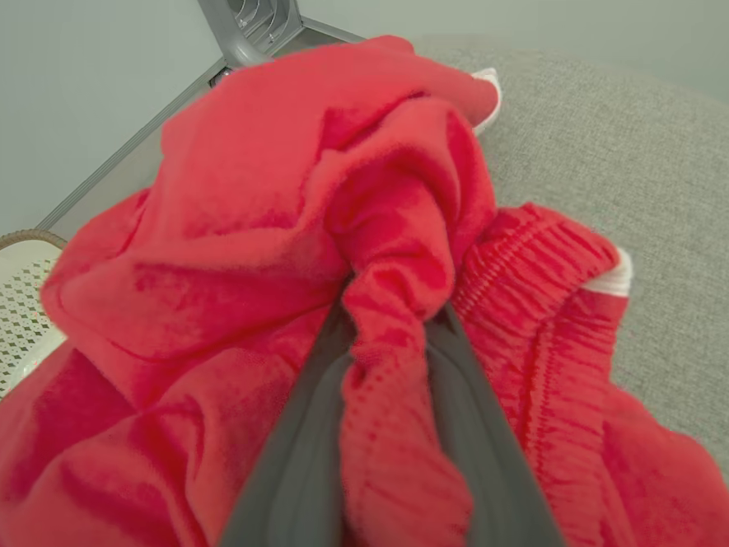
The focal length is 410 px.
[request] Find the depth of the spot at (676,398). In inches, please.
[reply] Its depth is about 5.8 inches.
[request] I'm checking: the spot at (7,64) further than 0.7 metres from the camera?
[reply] Nope.
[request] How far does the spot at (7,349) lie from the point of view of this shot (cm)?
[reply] 52.4 centimetres, roughly.
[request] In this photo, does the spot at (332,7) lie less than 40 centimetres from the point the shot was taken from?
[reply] Nope.
